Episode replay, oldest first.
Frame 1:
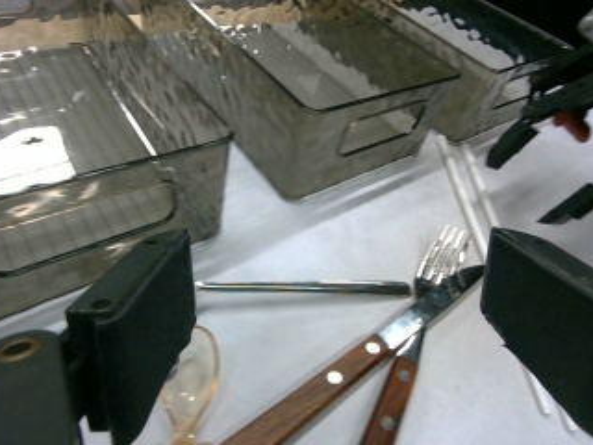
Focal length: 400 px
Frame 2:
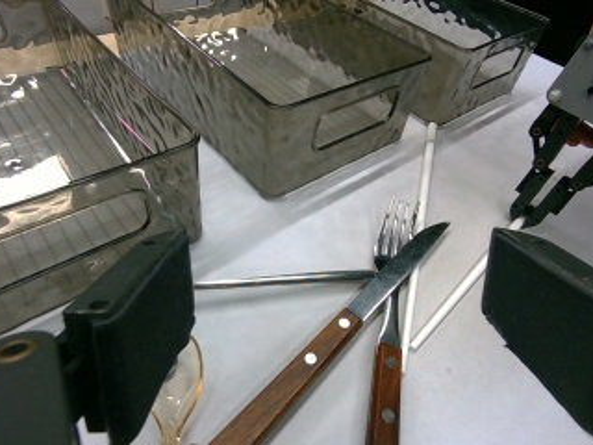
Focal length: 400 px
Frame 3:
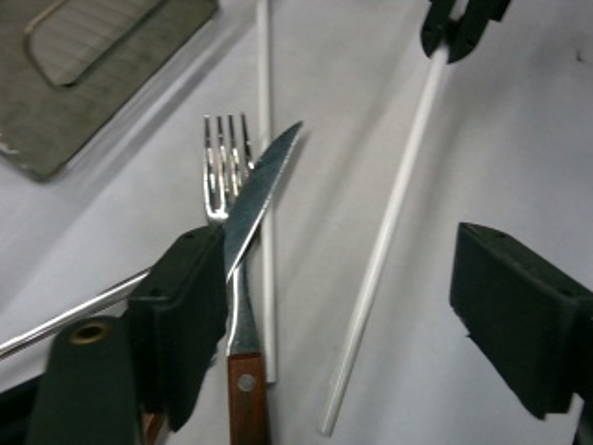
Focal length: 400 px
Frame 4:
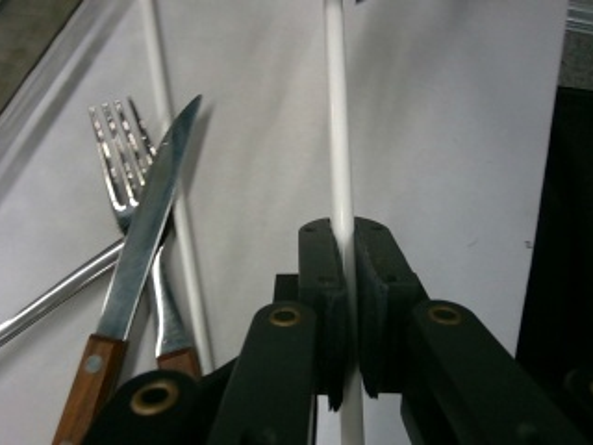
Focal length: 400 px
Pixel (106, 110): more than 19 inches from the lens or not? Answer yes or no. No
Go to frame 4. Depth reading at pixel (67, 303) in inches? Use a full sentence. Along the camera's viewing axis, pixel (67, 303) is 6.3 inches out.
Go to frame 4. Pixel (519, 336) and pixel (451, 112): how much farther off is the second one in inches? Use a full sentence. The depth gap between pixel (519, 336) and the farther pixel (451, 112) is 1.4 inches.
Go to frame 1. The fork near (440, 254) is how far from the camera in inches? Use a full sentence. Measured from the camera, the fork near (440, 254) is 10.9 inches away.
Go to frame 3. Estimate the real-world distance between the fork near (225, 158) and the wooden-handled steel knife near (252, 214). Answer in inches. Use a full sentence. Going straight from the fork near (225, 158) to the wooden-handled steel knife near (252, 214) covers 1.5 inches.
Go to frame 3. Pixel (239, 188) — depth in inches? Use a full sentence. Pixel (239, 188) has a depth from the camera of 7.5 inches.
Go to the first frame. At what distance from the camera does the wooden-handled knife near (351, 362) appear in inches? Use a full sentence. The distance from the camera to the wooden-handled knife near (351, 362) is 8.0 inches.
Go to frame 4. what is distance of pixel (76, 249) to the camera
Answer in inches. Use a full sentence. The range from the camera to pixel (76, 249) is 6.6 inches.
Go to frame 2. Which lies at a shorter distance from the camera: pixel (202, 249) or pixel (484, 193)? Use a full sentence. Of pixel (202, 249) and pixel (484, 193), nearest the camera position is pixel (202, 249).
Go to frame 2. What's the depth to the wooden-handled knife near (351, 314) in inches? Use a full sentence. The camera's distance to the wooden-handled knife near (351, 314) comes out to 8.7 inches.
